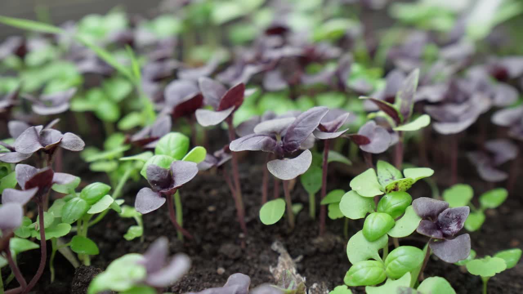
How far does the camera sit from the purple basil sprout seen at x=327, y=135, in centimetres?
17.3 cm.
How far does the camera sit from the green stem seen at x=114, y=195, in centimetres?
19.9 cm.
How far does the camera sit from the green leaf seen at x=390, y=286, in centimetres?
15.5 cm.
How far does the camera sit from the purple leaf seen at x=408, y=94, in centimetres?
19.1 cm.
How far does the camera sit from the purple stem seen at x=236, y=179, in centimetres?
19.6 cm.
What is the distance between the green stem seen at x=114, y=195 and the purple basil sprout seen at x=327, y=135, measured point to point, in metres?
0.078 m.
